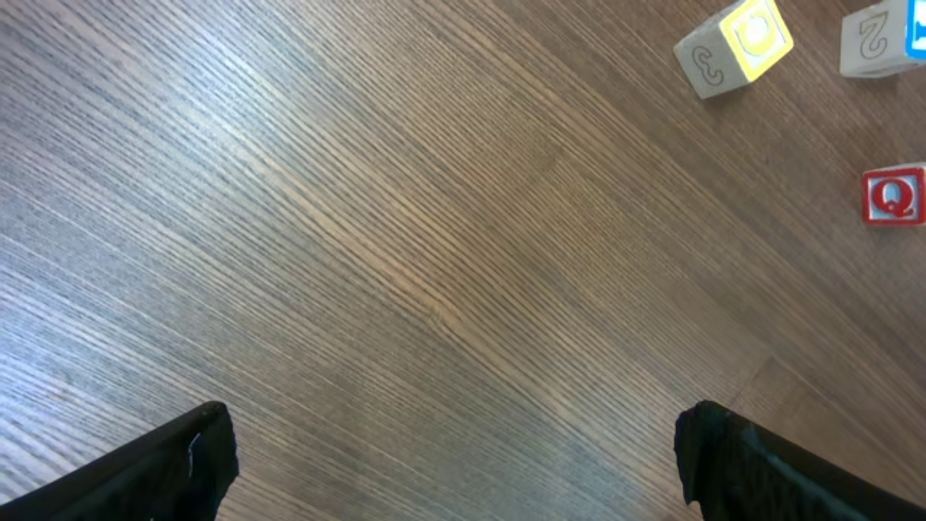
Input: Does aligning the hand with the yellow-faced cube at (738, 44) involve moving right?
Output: Yes
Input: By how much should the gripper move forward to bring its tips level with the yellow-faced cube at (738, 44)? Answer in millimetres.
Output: 150 millimetres
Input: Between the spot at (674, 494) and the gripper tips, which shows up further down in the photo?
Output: The spot at (674, 494)
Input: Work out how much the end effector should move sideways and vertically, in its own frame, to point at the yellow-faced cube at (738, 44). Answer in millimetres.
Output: 118 millimetres to the right; 68 millimetres up
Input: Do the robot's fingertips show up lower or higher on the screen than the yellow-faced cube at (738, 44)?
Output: Lower
